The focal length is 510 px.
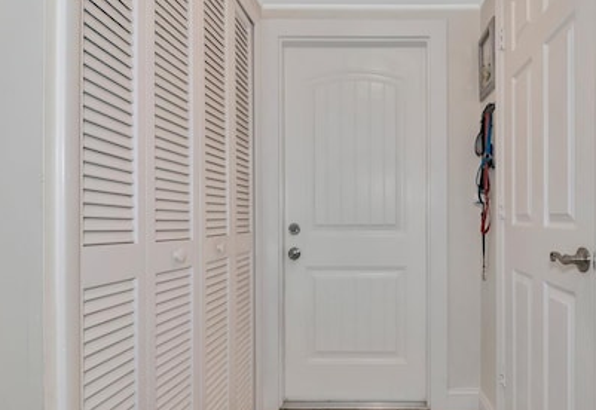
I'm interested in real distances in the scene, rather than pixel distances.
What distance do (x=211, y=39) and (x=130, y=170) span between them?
83cm

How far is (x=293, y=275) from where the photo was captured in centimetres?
276

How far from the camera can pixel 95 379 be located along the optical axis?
1.20 m

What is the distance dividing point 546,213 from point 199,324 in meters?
1.23

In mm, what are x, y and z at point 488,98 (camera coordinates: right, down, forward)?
(930, -519, 2404)

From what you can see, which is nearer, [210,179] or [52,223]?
[52,223]

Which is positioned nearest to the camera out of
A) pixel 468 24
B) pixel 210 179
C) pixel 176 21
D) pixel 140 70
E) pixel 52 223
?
pixel 52 223

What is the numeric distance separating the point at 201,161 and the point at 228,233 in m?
0.45

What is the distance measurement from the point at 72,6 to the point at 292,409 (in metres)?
2.26

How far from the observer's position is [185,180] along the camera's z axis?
172 centimetres

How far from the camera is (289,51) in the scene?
2.72 m

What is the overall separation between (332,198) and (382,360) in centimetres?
89

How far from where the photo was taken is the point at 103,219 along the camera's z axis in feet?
4.03

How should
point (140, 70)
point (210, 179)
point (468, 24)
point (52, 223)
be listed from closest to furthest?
point (52, 223), point (140, 70), point (210, 179), point (468, 24)

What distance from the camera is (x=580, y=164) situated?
1306mm

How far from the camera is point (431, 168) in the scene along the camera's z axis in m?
2.57

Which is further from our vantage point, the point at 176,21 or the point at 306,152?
the point at 306,152

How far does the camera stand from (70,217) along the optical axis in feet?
3.47

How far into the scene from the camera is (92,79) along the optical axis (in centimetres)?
116

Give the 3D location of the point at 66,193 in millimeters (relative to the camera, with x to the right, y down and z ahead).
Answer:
(-444, -24, 1041)

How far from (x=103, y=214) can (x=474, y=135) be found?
192cm

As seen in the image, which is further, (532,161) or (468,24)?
(468,24)

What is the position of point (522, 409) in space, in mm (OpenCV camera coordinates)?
(840, 761, 1883)
